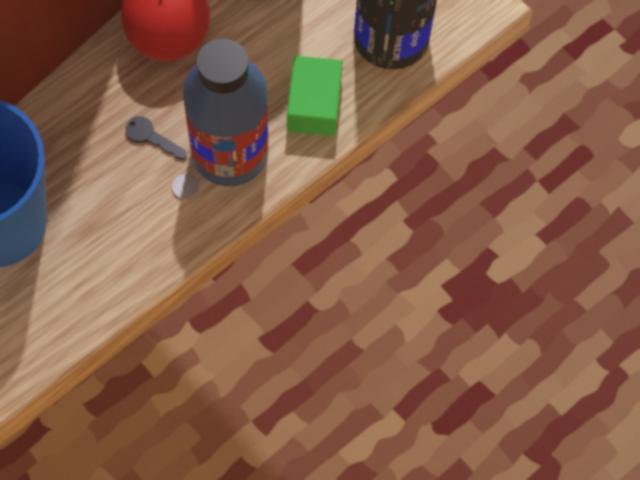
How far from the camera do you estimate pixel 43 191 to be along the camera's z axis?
820mm

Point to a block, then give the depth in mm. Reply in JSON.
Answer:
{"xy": [314, 95], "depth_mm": 893}

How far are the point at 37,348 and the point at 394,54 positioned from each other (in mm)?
304

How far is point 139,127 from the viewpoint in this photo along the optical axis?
35.57 inches

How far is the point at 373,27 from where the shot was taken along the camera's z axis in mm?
884

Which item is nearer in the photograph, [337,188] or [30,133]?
[30,133]

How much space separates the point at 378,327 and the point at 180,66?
0.88 meters

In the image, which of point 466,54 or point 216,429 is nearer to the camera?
point 466,54

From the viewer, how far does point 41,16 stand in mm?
865

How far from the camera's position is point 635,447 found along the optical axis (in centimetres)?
170.2

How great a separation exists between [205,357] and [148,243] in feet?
2.87

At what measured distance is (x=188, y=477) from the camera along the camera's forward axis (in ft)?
5.49

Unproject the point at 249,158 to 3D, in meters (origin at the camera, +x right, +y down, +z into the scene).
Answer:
(-0.045, -0.052, 0.863)

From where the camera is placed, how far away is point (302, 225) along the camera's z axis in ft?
5.94

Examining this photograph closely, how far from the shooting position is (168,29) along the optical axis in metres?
0.88

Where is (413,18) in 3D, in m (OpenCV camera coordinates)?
(0.060, -0.143, 0.868)

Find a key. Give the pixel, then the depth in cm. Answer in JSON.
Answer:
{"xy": [149, 135], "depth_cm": 90.1}

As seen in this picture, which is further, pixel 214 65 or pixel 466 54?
pixel 466 54

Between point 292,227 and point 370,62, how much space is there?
2.931 ft
